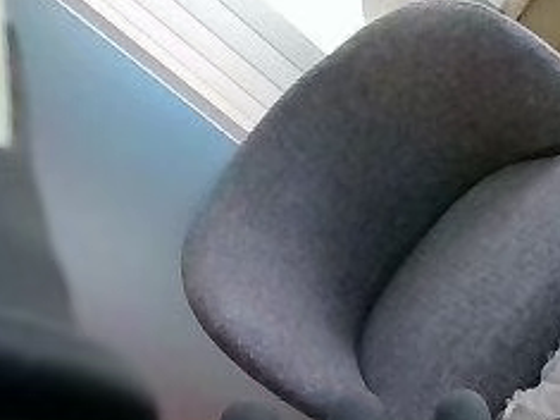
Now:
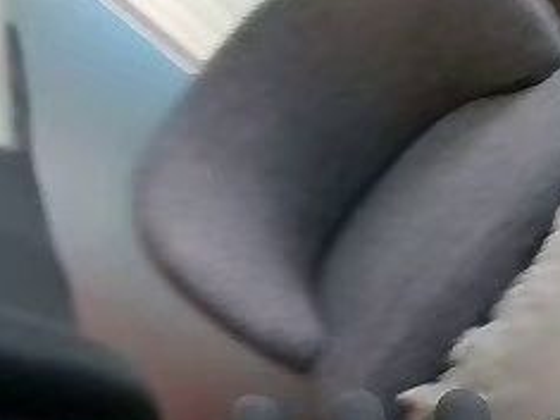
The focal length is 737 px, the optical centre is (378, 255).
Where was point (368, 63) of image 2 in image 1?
[407, 130]
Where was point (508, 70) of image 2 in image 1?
[545, 135]
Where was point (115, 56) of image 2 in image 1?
[166, 129]
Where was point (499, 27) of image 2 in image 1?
[536, 95]
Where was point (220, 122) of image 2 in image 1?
[265, 190]
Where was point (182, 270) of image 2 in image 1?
[231, 334]
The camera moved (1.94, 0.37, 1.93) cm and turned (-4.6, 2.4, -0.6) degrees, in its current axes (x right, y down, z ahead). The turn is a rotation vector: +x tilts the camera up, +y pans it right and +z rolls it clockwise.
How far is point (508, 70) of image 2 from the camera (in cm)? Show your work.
Same point in image 1: (545, 135)
Lens distortion: small
Corrected for the turn = (545, 135) rotated by (4.6, -2.4, 0.6) degrees = (517, 76)
Disparity in x = 517 - 508 = 9 px, too small to triangulate
Estimated depth ≈ 115.6 cm
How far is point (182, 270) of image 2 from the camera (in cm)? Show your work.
Same point in image 1: (231, 334)
Lens distortion: small
Corrected for the turn = (231, 334) rotated by (4.6, -2.4, 0.6) degrees = (199, 273)
Disparity in x = 199 - 182 = 17 px
Pixels from centre = 199 - 378 = -179 px
Depth = (focal length · move right - pixels from centre · move ahead) / disparity = (737 · 1.94 - (-179) · 1.93) / 17 = (1429.78 - (-345.47)) / 17 = 1775.25 / 17 = 104.4 cm
